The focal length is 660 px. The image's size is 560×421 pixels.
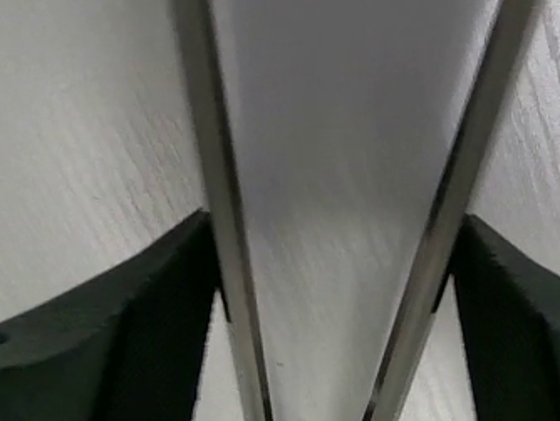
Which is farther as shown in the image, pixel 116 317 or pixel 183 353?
pixel 183 353

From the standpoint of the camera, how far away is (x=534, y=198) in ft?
0.474

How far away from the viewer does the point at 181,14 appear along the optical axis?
13.2 centimetres

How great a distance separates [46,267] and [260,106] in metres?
0.069

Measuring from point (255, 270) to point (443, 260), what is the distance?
0.148 ft

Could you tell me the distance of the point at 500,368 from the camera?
0.333 ft

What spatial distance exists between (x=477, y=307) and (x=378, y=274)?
4.3 cm

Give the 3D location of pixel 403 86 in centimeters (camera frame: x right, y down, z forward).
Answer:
(2.6, -2.6, 13.5)

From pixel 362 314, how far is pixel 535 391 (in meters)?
0.084

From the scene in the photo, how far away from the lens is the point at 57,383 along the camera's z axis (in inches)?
2.76

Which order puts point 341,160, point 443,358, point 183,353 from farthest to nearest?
point 443,358, point 341,160, point 183,353

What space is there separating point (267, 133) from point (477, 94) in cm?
4.6

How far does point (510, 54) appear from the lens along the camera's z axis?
0.128 metres

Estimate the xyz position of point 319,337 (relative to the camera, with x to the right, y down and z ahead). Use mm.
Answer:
(10, 32, 171)

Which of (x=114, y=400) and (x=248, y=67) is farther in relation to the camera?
(x=248, y=67)

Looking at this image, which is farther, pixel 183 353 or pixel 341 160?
pixel 341 160

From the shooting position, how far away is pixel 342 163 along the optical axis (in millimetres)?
145

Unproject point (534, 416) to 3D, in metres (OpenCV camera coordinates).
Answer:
(0.032, 0.026, 0.083)

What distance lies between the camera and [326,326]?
16.9 centimetres

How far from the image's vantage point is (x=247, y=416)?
187mm

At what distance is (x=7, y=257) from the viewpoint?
0.551 ft

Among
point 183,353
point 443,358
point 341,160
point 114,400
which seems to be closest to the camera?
point 114,400

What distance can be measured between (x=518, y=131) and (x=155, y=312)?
84 millimetres
